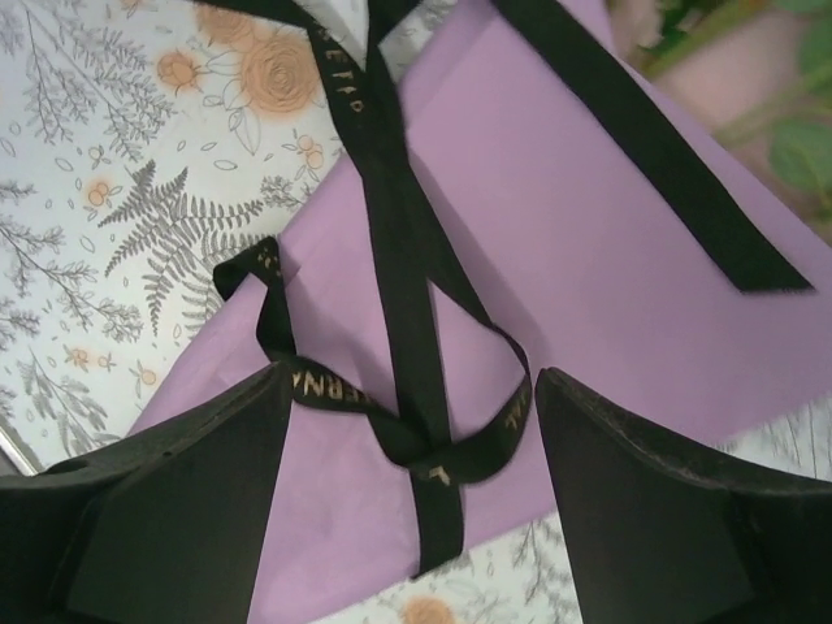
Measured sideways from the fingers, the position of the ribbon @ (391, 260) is 0.5 in left.
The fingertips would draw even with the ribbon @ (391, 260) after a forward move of 3.9 in.
